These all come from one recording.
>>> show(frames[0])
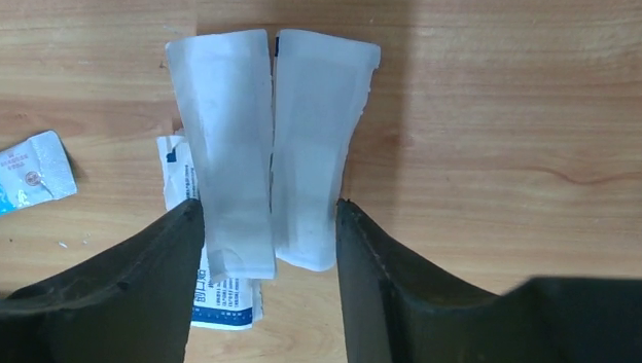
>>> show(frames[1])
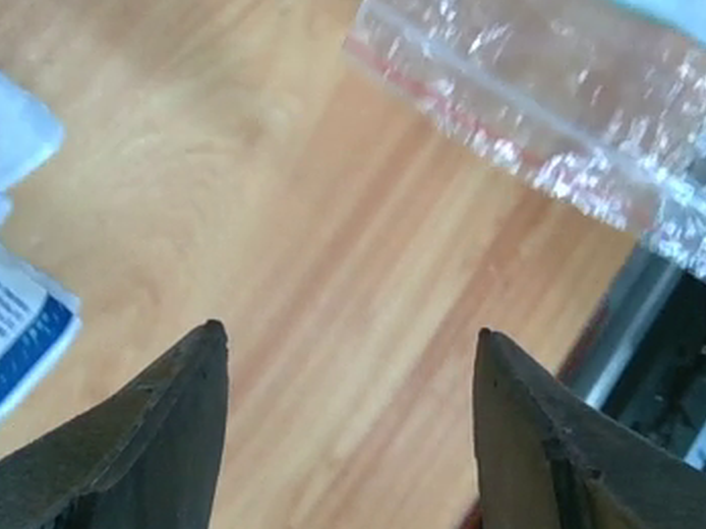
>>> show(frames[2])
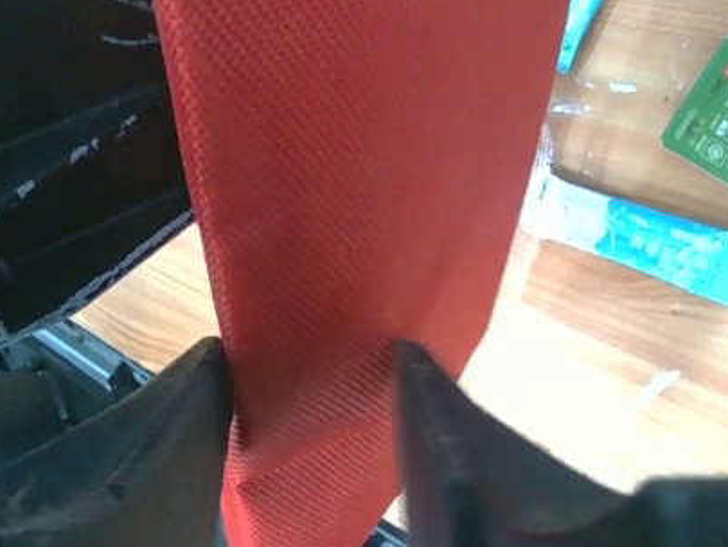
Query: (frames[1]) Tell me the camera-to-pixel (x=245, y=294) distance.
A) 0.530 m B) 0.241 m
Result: B) 0.241 m
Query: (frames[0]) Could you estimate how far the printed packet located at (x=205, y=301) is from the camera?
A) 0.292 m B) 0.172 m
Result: B) 0.172 m
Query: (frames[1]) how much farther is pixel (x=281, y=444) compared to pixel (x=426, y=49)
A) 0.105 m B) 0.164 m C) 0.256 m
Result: A) 0.105 m
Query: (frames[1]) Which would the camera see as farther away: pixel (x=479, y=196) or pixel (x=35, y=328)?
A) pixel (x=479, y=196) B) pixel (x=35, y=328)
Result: A) pixel (x=479, y=196)
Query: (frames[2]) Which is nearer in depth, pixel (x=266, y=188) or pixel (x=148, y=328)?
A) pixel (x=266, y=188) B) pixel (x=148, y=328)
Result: A) pixel (x=266, y=188)
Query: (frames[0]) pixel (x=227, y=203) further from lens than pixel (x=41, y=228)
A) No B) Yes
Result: A) No
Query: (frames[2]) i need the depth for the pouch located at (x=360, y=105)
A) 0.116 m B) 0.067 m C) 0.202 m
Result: A) 0.116 m
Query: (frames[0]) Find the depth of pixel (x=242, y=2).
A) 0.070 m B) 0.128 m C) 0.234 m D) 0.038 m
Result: B) 0.128 m
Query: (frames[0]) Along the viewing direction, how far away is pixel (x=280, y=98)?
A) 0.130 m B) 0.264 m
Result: A) 0.130 m
